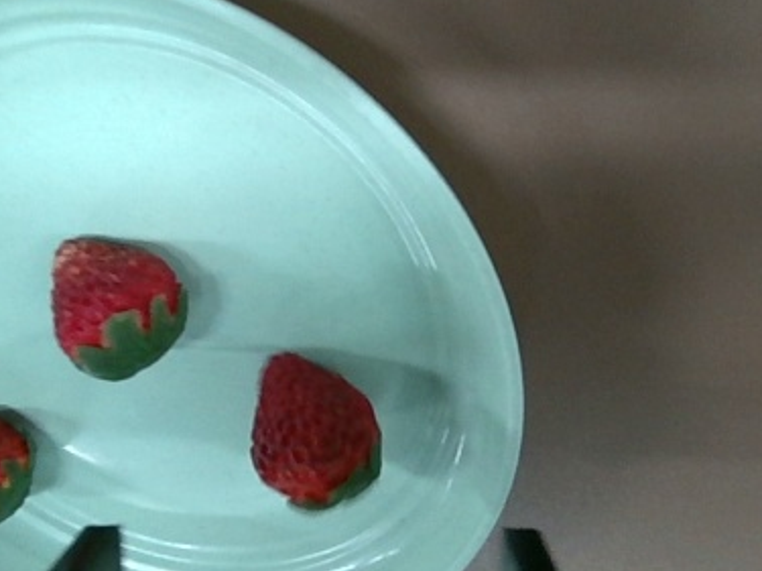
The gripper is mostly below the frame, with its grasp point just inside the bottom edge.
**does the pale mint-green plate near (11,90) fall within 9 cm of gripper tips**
no

